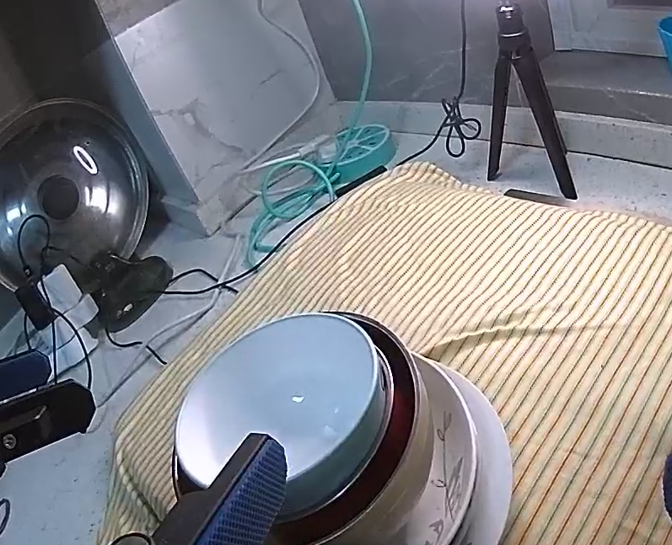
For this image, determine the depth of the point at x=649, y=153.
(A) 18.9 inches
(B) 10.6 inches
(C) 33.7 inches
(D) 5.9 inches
(A) 18.9 inches
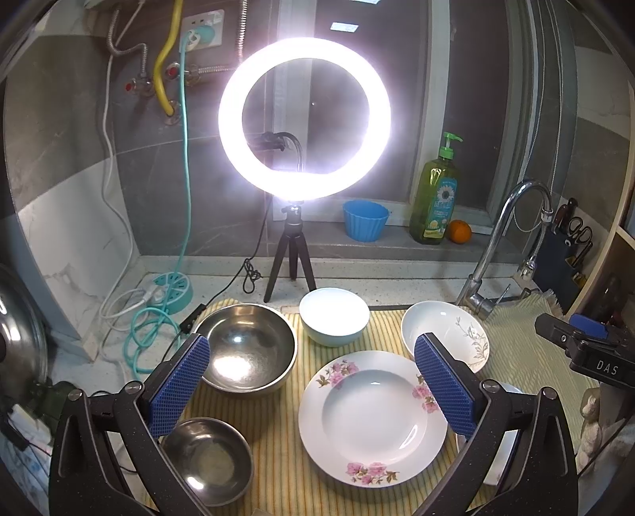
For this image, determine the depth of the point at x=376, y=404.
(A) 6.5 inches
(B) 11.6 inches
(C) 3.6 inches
(B) 11.6 inches
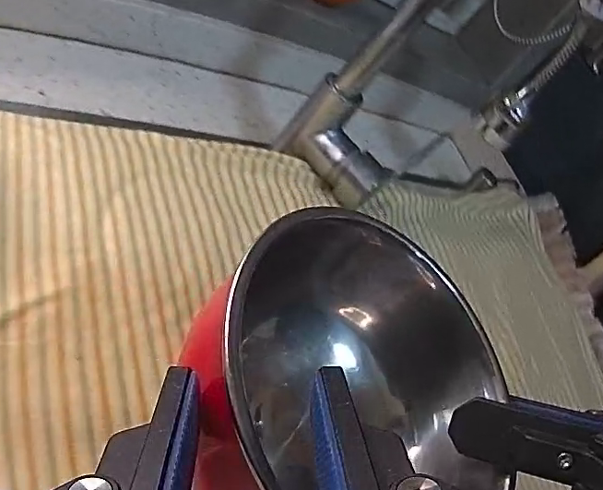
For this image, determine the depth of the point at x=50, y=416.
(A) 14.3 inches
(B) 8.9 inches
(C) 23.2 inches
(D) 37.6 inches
(B) 8.9 inches
